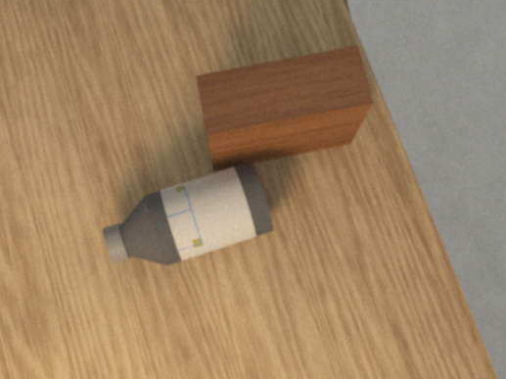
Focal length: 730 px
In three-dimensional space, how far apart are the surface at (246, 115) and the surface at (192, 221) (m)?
0.098

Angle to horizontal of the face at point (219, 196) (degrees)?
10

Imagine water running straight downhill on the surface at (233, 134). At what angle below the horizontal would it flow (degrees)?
89

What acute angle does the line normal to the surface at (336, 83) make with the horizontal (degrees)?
90

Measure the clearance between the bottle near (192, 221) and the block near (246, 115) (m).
0.006

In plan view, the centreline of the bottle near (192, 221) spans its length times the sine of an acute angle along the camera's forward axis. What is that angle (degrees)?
18

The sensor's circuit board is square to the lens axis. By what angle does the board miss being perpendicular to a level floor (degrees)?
78

